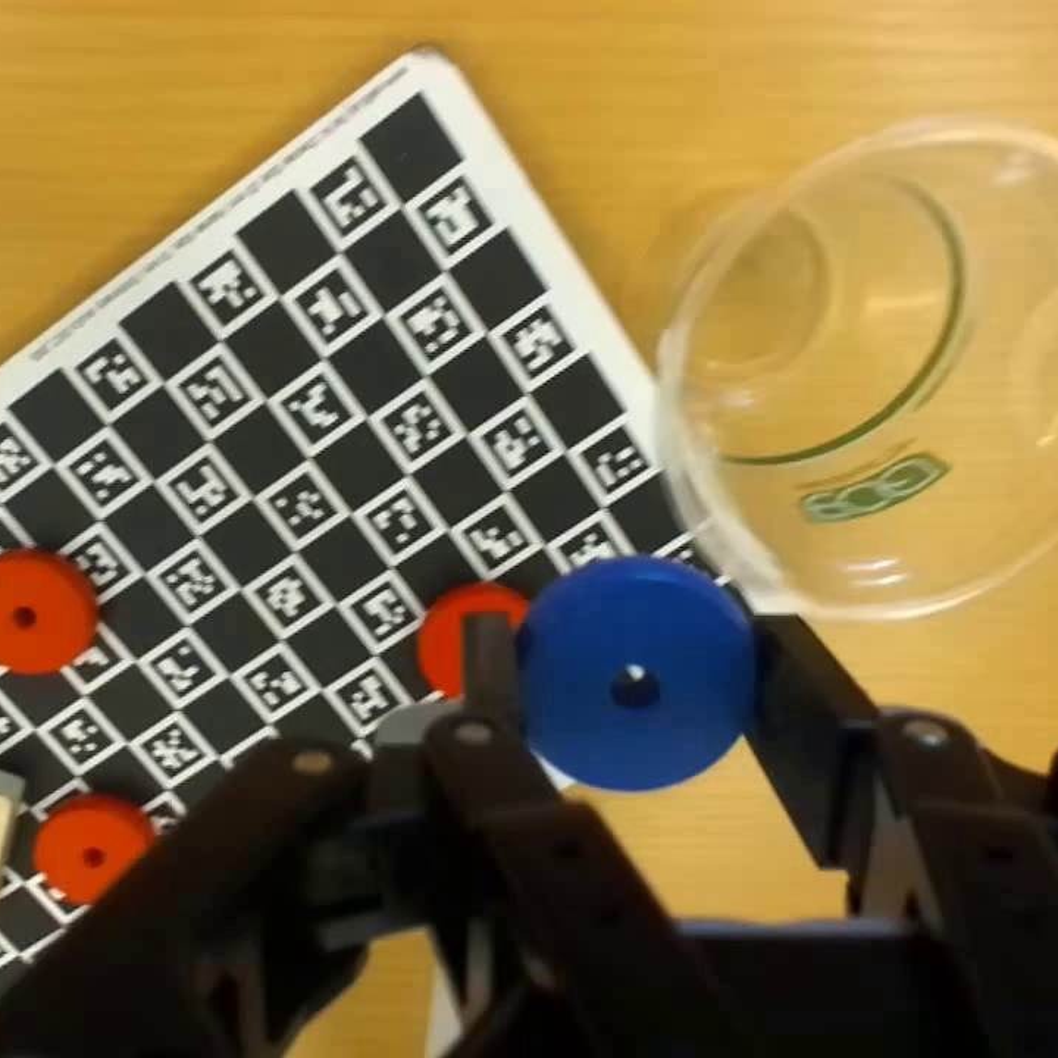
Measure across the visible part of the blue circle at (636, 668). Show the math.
Real size ≈ 3.7 cm
Endpoints: (636, 556), (636, 791)
Size in the image = 791 − 556 = 235 px
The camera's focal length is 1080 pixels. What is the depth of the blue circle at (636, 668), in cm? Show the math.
Depth = focal length × real size ÷ size in the image = 1080 × 3.7 ÷ 235 = 17.0 cm
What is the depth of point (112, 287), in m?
0.287
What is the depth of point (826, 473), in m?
0.321
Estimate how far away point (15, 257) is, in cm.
29.0
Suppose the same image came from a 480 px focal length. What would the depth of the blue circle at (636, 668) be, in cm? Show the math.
Depth = focal length × real size ÷ size in the image = 480 × 3.7 ÷ 235 = 7.6 cm
